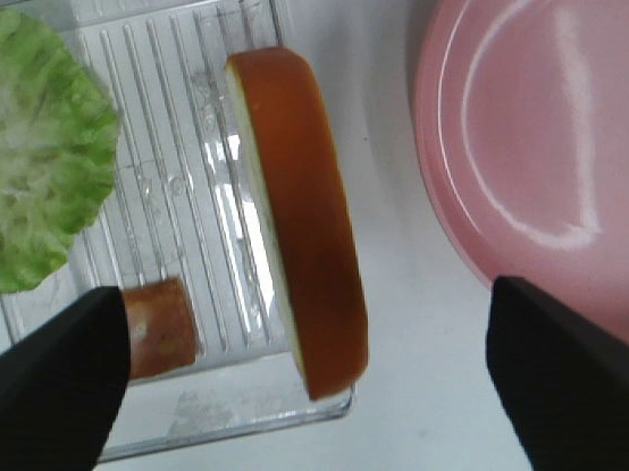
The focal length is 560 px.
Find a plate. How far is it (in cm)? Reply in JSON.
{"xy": [542, 91], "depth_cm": 25.9}
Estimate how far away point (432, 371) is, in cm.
28.0
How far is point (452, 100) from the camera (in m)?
0.26
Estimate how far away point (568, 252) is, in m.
0.27
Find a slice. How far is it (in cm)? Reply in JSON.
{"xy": [287, 148], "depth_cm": 13.5}
